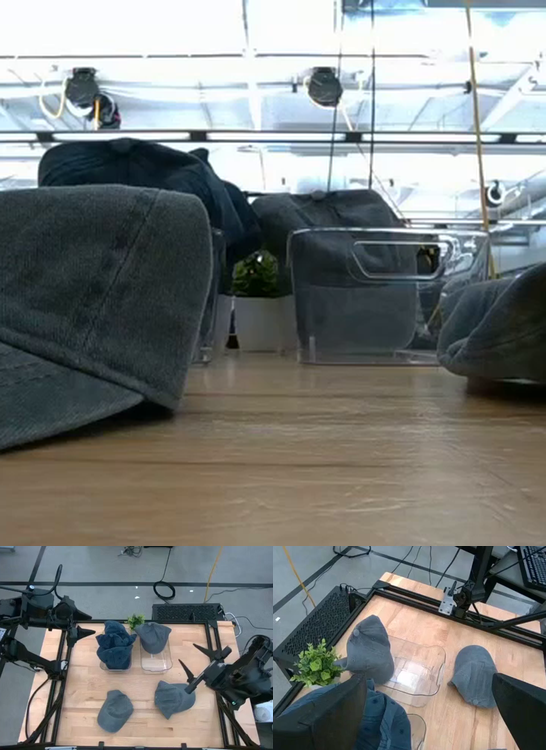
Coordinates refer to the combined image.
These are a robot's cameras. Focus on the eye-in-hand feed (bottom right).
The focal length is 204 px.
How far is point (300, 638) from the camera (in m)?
1.011
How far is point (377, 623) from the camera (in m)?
0.534
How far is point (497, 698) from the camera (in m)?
0.100
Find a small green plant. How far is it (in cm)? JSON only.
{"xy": [319, 662], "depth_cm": 45.6}
